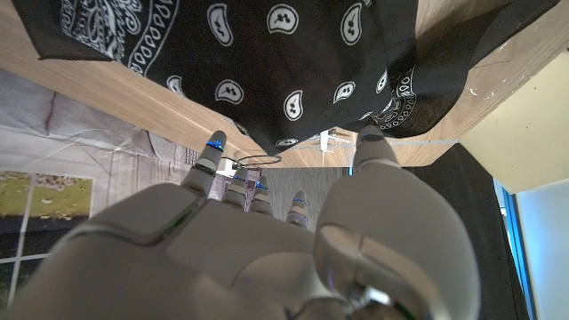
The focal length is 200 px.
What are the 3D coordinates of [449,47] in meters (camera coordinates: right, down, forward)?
(0.164, -0.112, 0.201)

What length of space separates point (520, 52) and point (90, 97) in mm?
646

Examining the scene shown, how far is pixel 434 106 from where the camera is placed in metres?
0.240

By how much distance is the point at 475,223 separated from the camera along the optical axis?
1508 mm

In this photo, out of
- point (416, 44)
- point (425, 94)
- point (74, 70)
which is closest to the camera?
point (416, 44)

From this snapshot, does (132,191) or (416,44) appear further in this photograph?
(132,191)

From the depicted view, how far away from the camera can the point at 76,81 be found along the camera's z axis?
0.329 meters

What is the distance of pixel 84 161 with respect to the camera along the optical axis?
0.392m

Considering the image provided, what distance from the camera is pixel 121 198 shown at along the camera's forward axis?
1.426 feet

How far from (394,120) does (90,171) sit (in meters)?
0.568

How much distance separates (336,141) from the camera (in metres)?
0.491

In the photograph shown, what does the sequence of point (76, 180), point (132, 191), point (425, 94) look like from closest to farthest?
point (425, 94)
point (76, 180)
point (132, 191)

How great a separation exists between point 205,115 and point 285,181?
1552 millimetres

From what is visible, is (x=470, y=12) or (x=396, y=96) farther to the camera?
(x=396, y=96)

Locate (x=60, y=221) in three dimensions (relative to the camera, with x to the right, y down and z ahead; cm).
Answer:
(-40.1, 9.0, 35.0)

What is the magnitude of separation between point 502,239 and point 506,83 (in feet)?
6.103

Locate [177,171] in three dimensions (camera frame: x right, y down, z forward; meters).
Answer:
(-0.330, 0.012, 0.590)

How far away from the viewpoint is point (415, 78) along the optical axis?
0.778 ft

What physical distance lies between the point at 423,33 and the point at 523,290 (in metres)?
2.149

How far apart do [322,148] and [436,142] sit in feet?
0.850

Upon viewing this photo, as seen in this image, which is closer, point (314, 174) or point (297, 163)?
point (297, 163)

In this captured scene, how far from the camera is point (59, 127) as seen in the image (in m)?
0.366

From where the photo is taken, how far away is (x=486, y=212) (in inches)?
58.89
